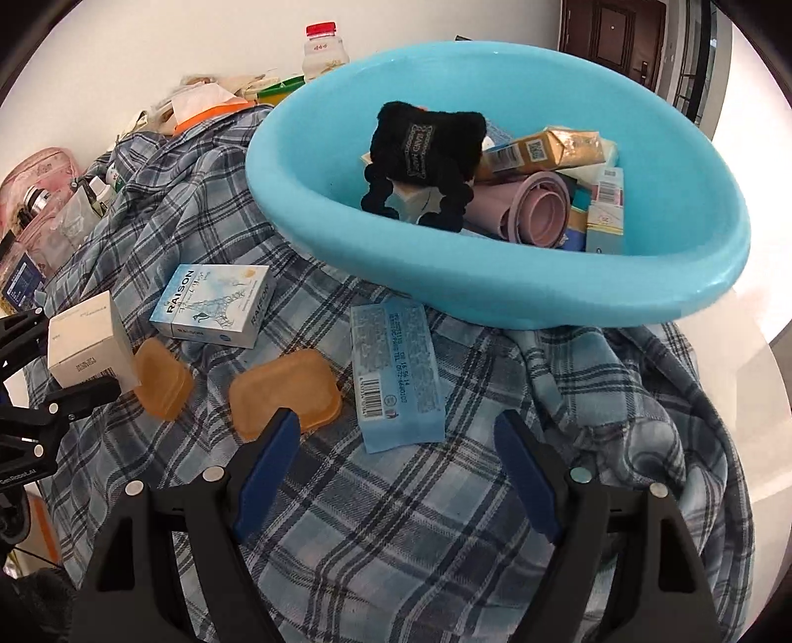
Does the light blue packet measure wider than 80 millimetres across? No.
Along whichever side is longest, how long is the light blue packet? 80 millimetres.
I need to know which of the blue basin and the blue RAISON box is farther from the camera. The blue RAISON box.
So how far away from us is the orange tissue pack in this picture? 302 millimetres.
